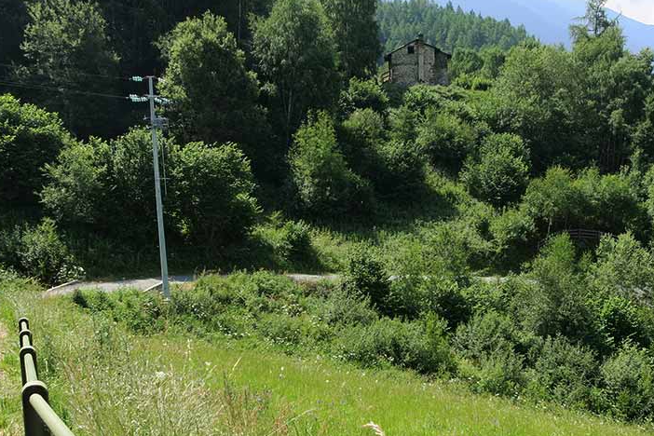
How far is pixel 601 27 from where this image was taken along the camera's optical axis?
62.0 metres

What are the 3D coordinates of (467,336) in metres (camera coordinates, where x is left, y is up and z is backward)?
(-6.04, -5.08, -22.09)

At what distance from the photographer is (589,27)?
6205 cm

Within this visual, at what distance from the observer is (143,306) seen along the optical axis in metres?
19.8

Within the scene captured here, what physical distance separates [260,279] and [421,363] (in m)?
9.21

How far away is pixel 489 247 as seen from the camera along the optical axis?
3856 cm

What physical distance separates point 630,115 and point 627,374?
41687 millimetres

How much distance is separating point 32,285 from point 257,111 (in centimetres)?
2220

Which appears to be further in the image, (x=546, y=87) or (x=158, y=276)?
(x=546, y=87)

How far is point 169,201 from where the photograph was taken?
32.0 metres

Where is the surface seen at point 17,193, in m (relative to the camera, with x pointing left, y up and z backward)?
(17.80, 1.45, -31.10)

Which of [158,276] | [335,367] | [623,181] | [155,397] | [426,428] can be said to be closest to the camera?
[155,397]

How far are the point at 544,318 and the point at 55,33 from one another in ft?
123

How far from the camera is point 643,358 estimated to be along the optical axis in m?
20.4

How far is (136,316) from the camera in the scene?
18.9 metres

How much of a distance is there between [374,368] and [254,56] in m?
35.4

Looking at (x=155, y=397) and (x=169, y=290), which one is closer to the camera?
(x=155, y=397)

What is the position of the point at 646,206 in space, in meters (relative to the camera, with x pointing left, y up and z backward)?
(-26.88, 1.00, -42.49)

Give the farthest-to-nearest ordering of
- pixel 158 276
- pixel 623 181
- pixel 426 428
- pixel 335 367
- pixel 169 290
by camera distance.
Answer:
pixel 623 181 > pixel 158 276 > pixel 169 290 > pixel 335 367 > pixel 426 428

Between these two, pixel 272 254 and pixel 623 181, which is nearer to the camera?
pixel 272 254

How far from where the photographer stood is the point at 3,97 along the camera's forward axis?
31.8m

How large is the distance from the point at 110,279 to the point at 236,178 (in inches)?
375

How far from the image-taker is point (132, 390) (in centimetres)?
383
